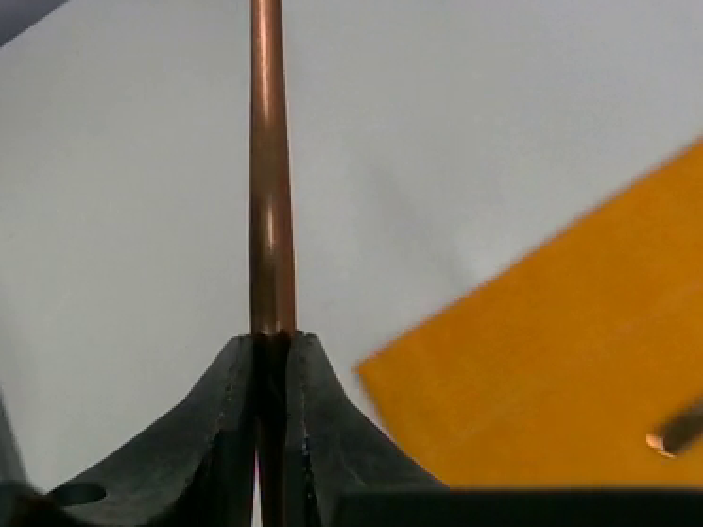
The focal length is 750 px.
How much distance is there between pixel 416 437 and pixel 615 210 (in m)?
0.120

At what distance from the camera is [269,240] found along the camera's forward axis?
0.144m

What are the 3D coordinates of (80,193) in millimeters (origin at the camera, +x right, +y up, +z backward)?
(-140, 36, -377)

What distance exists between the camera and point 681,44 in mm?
324

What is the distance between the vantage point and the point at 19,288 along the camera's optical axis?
0.365 m

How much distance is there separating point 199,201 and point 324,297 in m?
0.083

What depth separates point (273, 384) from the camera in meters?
0.134

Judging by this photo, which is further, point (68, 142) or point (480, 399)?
point (68, 142)

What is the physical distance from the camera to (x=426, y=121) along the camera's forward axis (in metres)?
0.342

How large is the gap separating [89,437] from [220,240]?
0.349 ft

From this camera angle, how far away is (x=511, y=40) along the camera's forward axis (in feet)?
1.134

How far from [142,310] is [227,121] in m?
0.103

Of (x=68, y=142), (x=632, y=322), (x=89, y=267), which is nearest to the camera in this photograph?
(x=632, y=322)

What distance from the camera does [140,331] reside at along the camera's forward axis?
34.0cm

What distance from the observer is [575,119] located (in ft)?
1.062

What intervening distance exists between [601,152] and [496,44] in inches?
2.89

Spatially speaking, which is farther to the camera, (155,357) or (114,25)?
(114,25)

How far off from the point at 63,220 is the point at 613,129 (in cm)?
26.5

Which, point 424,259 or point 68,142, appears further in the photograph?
point 68,142

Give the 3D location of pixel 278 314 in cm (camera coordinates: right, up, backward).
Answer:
(-1.4, -1.0, -14.1)

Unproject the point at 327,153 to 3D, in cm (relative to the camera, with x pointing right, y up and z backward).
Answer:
(-1.1, 5.1, -34.9)

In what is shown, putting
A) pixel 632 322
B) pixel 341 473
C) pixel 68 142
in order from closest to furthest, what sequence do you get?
1. pixel 341 473
2. pixel 632 322
3. pixel 68 142

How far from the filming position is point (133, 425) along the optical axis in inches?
12.75
